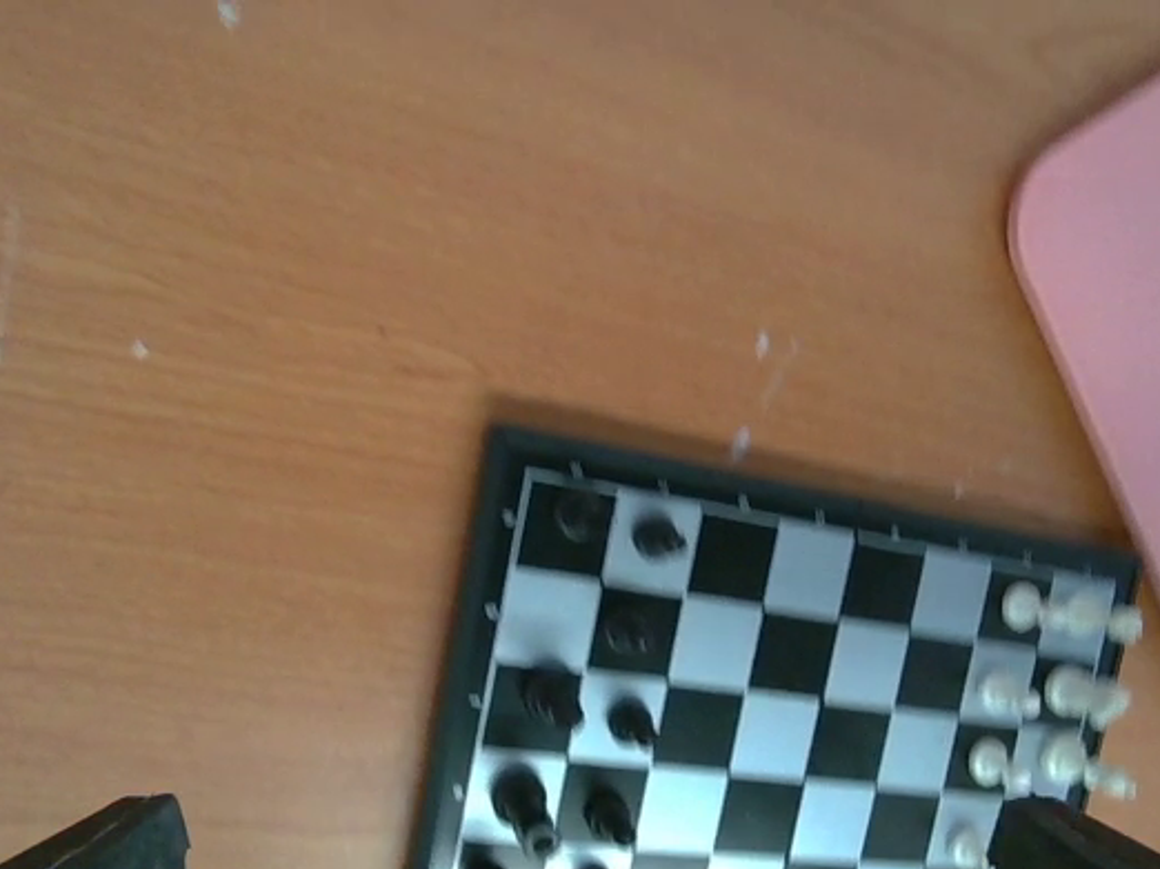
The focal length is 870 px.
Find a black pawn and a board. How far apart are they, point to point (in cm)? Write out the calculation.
Black pawn: at (518, 798), depth ≈ 29.6 cm
Board: at (810, 645), depth ≈ 32.6 cm
Gap across the image ≈ 11.7 cm
Depth gap = 32.6 - 29.6 = 3.0 cm
Straight-line distance = sqrt(gap across the image^2 + depth gap^2) = sqrt(11.7^2 + 3.0^2) = 12.1 cm
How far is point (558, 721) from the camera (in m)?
0.281
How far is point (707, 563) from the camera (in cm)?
31.1
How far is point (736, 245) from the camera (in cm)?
31.7
